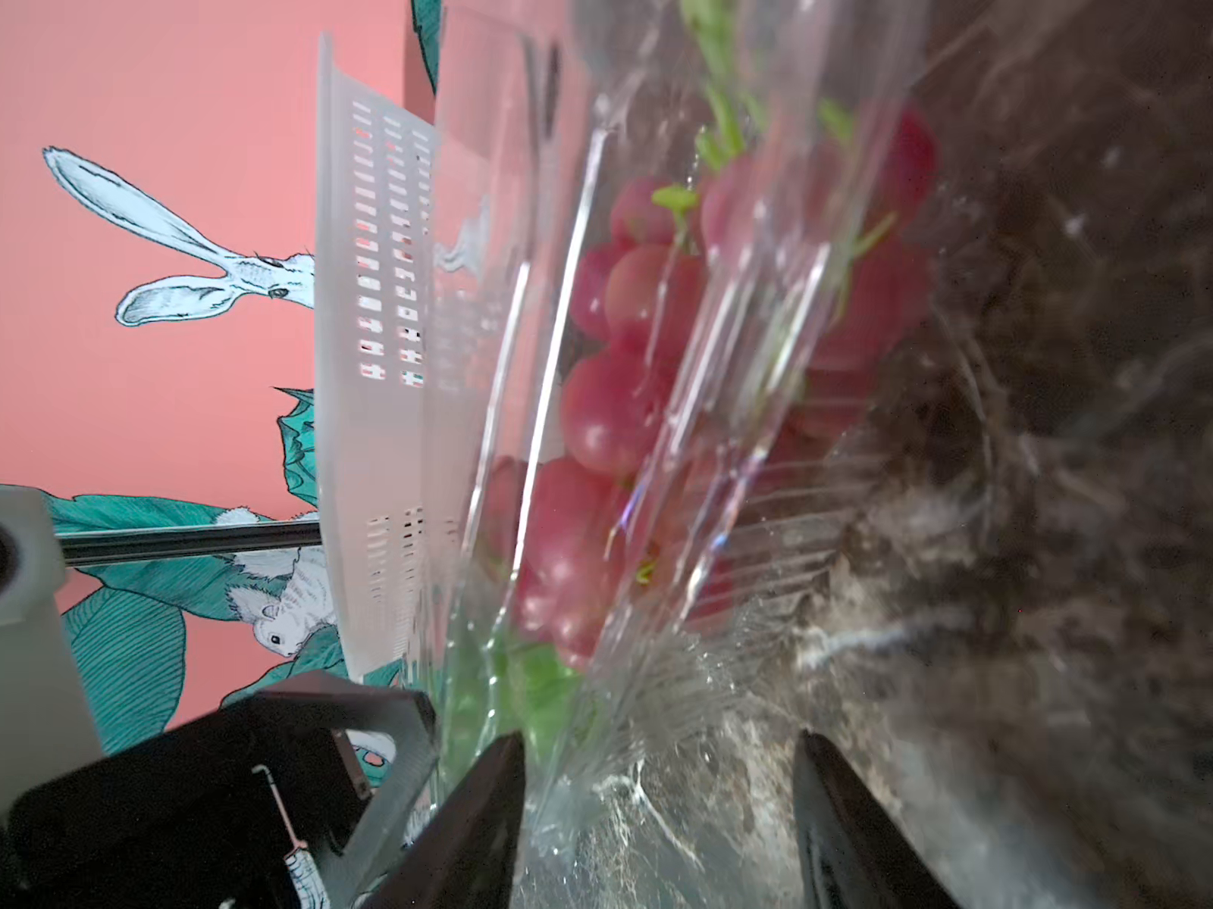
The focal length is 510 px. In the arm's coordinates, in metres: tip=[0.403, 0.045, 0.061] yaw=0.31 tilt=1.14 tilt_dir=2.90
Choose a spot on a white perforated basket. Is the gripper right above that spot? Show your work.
White perforated basket: at (374, 143)
Where the gripper would land: (835, 708)
Gap right in the image: about -0.191 m
Gap up in the image: about 0.200 m
Image right, in the arm's axes = (cos(yaw), sin(yaw)) = (cos(0.31), sin(0.31)) = (0.952, 0.305)
Image up, in the arm's axes = (-sin(yaw), cos(yaw)) = (-0.305, 0.952)
Move = gap right * image right + gap up * image up = -0.191 * (0.952, 0.305) + 0.200 * (-0.305, 0.952) = (-0.243, 0.132) m
New position = tip + move = (0.403, 0.045) + (-0.243, 0.132) = (0.160, 0.177) m
Length of the move = sqrt((-0.243)^2 + 0.132^2) = 0.277 m
Lined up (within 0.02 m)? 0.277 >= 0.02, so no
